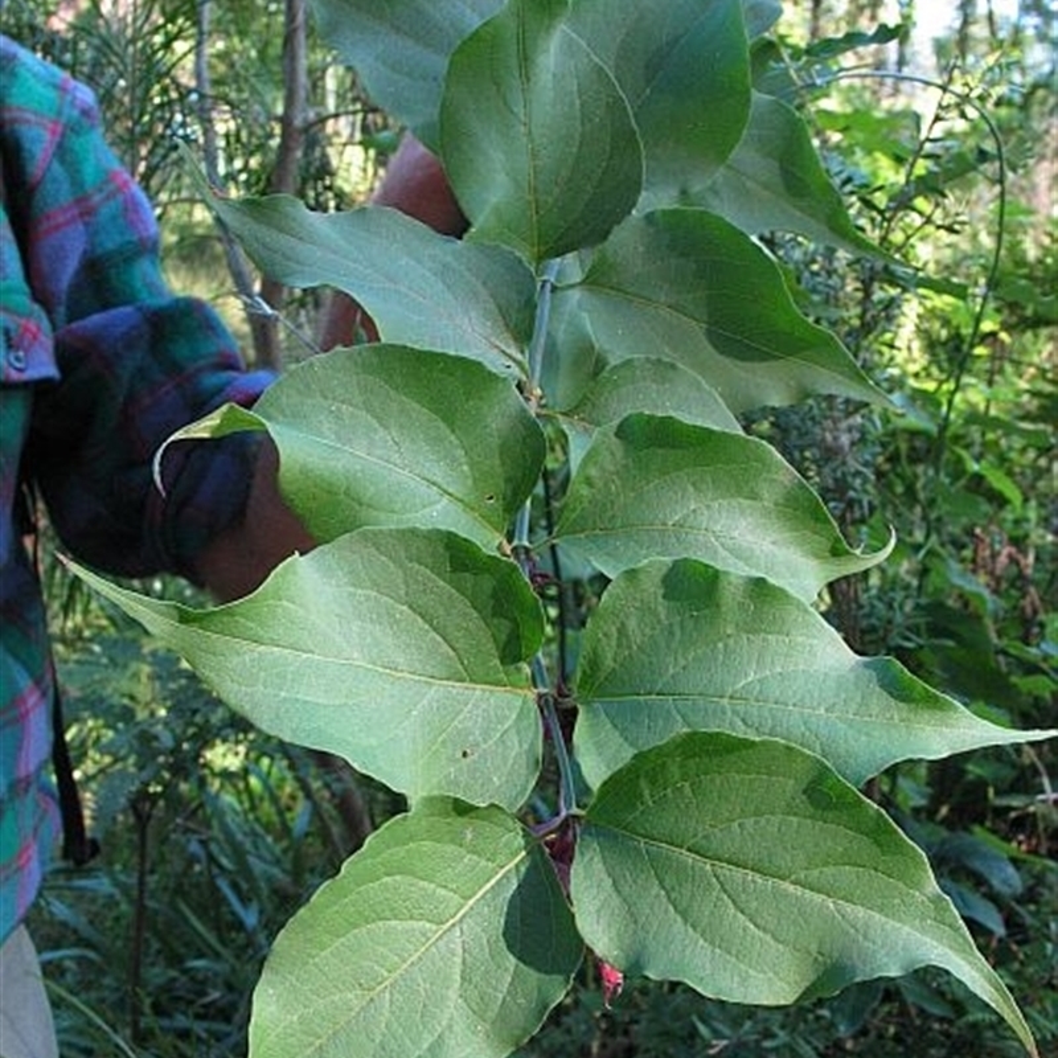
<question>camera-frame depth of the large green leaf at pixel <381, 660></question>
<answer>803 mm</answer>
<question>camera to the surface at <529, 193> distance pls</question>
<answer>912 mm</answer>
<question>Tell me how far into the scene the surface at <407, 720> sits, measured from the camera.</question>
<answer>805 mm</answer>
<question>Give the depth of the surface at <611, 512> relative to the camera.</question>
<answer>877 mm</answer>
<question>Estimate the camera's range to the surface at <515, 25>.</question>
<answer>877 mm</answer>
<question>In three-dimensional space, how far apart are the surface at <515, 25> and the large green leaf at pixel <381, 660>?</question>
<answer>243 mm</answer>
